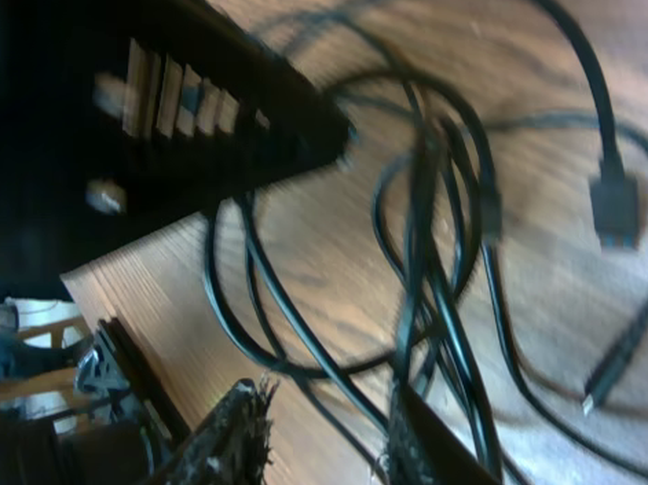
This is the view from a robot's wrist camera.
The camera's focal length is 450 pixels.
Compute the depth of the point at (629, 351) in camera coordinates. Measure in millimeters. 172
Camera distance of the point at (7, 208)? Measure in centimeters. 7.8
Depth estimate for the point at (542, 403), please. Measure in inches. 7.7
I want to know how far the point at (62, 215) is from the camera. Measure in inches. 3.3
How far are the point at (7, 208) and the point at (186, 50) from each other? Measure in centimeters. 4.2
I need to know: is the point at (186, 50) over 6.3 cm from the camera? yes
